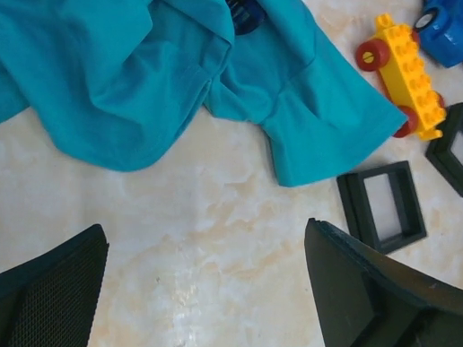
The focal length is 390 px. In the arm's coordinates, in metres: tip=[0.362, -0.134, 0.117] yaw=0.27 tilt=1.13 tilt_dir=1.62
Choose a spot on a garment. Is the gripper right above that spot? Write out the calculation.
Garment: at (101, 44)
Where the gripper would land: (137, 243)
Gap right in the picture ≈ -0.038 m
Gap up in the picture ≈ 0.097 m
Picture right, in the arm's axes = (cos(yaw), sin(yaw)) = (cos(0.27), sin(0.27)) = (0.964, 0.267)
Picture up, in the arm's axes = (-sin(yaw), cos(yaw)) = (-0.267, 0.964)
Move = gap right · picture right + gap up · picture up = -0.038 · (0.964, 0.267) + 0.097 · (-0.267, 0.964) = (-0.063, 0.083) m
New position = tip + move = (0.362, -0.134) + (-0.063, 0.083) = (0.299, -0.051) m
Distance to move = √((-0.063)² + 0.083²) = 0.104 m
Lined up (within 0.02 m)? 0.104 ≥ 0.02, so no
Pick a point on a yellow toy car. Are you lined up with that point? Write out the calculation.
Yellow toy car: at (387, 56)
Where the gripper would land: (137, 243)
Gap right in the picture ≈ 0.205 m
Gap up in the picture ≈ 0.166 m
Picture right, in the arm's axes = (cos(yaw), sin(yaw)) = (cos(0.27), sin(0.27)) = (0.964, 0.267)
Picture up, in the arm's axes = (-sin(yaw), cos(yaw)) = (-0.267, 0.964)
Move = gap right · picture right + gap up · picture up = 0.205 · (0.964, 0.267) + 0.166 · (-0.267, 0.964) = (0.153, 0.215) m
New position = tip + move = (0.362, -0.134) + (0.153, 0.215) = (0.515, 0.081) m
Distance to move = √(0.153² + 0.215²) = 0.264 m
Lined up (within 0.02 m)? 0.264 ≥ 0.02, so no
